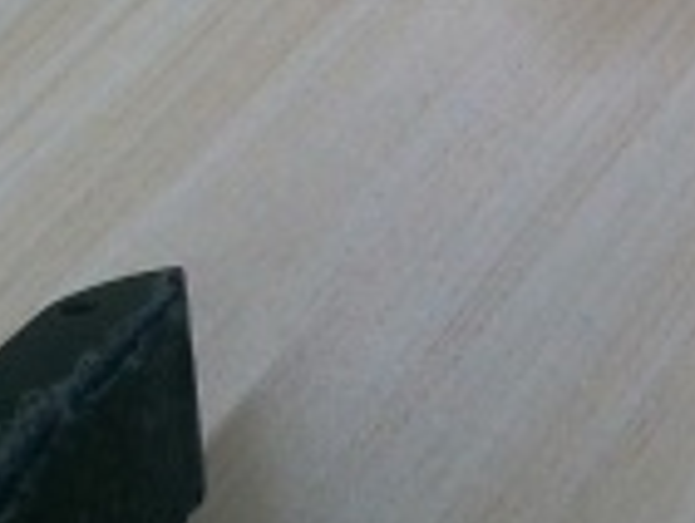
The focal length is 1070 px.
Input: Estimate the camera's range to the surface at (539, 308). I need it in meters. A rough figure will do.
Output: 0.11 m
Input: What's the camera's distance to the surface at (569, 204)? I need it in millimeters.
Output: 117 mm
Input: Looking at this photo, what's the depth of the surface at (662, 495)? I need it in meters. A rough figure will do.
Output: 0.10 m
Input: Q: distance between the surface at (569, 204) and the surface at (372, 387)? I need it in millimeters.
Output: 30 mm
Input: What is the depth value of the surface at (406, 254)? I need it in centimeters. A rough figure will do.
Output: 12 cm
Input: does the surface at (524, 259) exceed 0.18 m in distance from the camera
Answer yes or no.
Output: no
